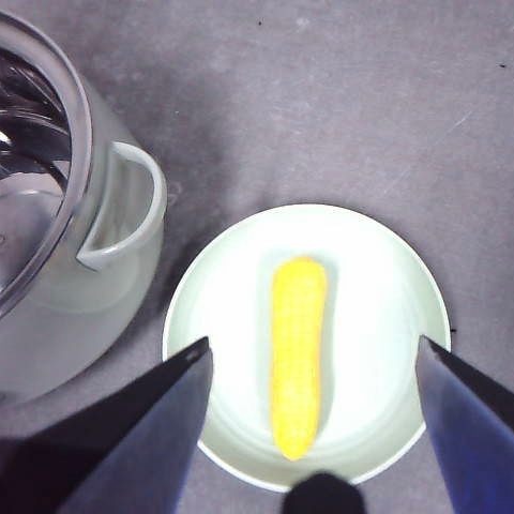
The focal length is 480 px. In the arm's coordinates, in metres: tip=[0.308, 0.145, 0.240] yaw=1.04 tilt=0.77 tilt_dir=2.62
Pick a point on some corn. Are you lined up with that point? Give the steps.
Corn: at (299, 288)
Spot straight below the gripper: (314, 410)
Offset right in the image: about -0.011 m
Offset up in the image: about 0.078 m
Image right, in the arm's axes = (cos(yaw), sin(yaw)) = (cos(1.04), sin(1.04)) = (0.506, 0.862)
Image up, in the arm's axes = (-sin(yaw), cos(yaw)) = (-0.862, 0.506)
Move = offset right * image right + offset up * image up = -0.011 * (0.506, 0.862) + 0.078 * (-0.862, 0.506) = (-0.073, 0.030) m
New position = tip + move = (0.308, 0.145) + (-0.073, 0.030) = (0.235, 0.175) m
Distance to move = sqrt((-0.073)^2 + 0.030^2) = 0.079 m
Lined up (within 0.02 m)? 0.079 >= 0.02, so no
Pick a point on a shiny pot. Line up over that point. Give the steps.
Shiny pot: at (65, 200)
Spot straight below the gripper: (314, 410)
Offset right in the image: about -0.128 m
Offset up in the image: about 0.092 m
Image right, in the arm's axes = (cos(yaw), sin(yaw)) = (cos(1.04), sin(1.04)) = (0.506, 0.862)
Image up, in the arm's axes = (-sin(yaw), cos(yaw)) = (-0.862, 0.506)
Move = offset right * image right + offset up * image up = -0.128 * (0.506, 0.862) + 0.092 * (-0.862, 0.506) = (-0.144, -0.064) m
New position = tip + move = (0.308, 0.145) + (-0.144, -0.064) = (0.164, 0.081) m
Distance to move = sqrt((-0.144)^2 + (-0.064)^2) = 0.158 m
Lined up to begin with (within 0.02 m)? 0.158 >= 0.02, so no
